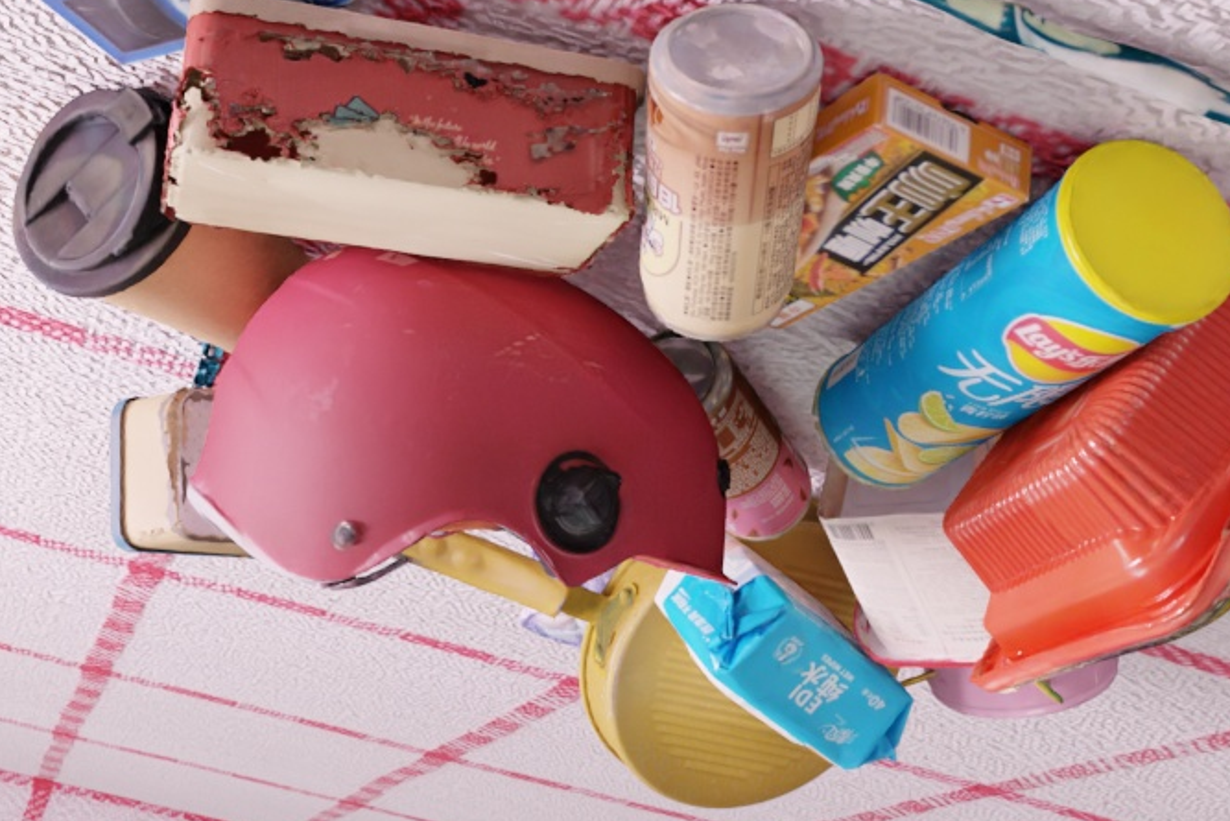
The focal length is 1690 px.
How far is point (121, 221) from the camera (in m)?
0.690
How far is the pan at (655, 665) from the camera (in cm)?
96.8
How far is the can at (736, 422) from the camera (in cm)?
85.6
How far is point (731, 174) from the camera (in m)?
0.577
